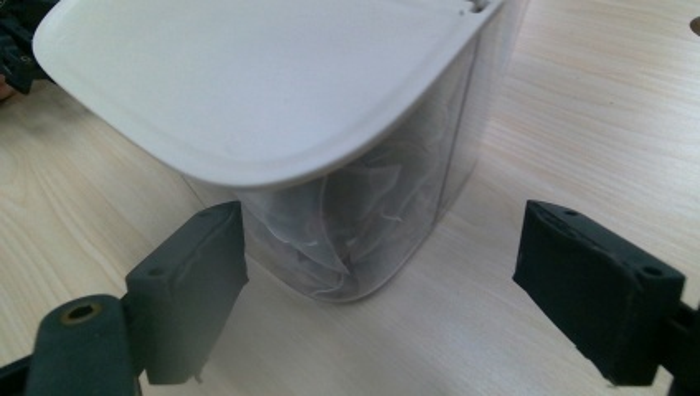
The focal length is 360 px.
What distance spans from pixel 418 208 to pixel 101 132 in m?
0.261

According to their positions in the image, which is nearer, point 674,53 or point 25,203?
point 25,203

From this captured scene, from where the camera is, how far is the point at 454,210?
206mm

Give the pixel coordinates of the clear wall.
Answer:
[388, 215]

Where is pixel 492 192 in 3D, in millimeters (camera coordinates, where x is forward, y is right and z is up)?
(212, 85, 3)

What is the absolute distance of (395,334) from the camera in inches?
6.61

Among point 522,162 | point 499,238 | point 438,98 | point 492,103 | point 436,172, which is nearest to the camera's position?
point 438,98

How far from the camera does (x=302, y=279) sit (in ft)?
0.538

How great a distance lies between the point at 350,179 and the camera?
106 mm

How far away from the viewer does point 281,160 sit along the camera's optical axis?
0.089 metres

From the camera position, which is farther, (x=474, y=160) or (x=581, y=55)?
(x=581, y=55)

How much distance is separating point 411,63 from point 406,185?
0.044 metres

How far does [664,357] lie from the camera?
0.212ft

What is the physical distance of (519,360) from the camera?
0.157 metres

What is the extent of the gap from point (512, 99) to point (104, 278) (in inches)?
11.27

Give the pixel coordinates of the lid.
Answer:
(273, 78)

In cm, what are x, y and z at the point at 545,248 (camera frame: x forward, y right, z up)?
(8.6, 4.7, -1.2)

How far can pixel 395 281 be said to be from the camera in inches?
7.21

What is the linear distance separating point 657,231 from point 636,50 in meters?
0.175
